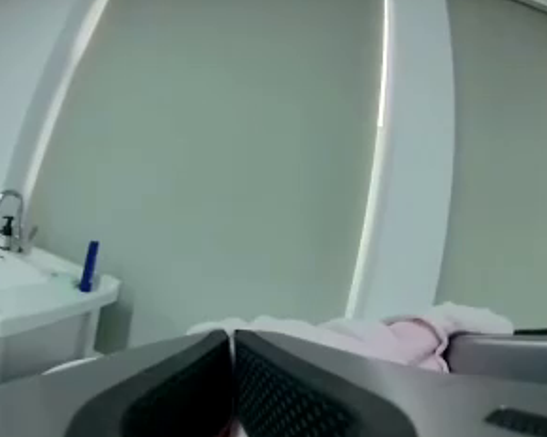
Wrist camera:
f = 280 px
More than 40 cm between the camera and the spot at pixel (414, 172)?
Yep
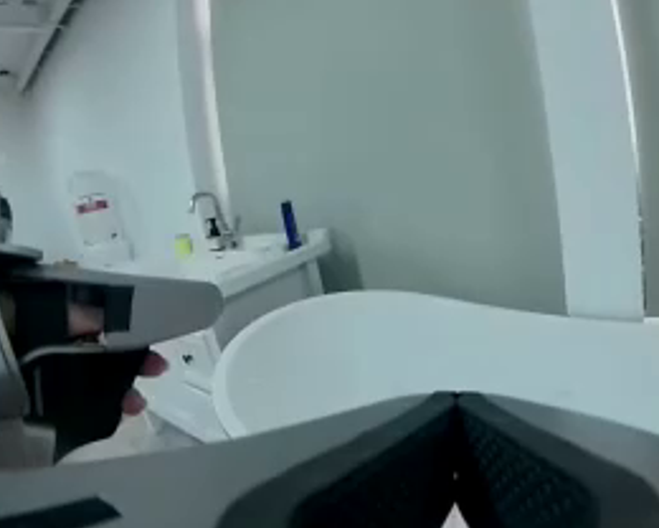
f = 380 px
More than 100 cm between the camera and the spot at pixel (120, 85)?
Yep
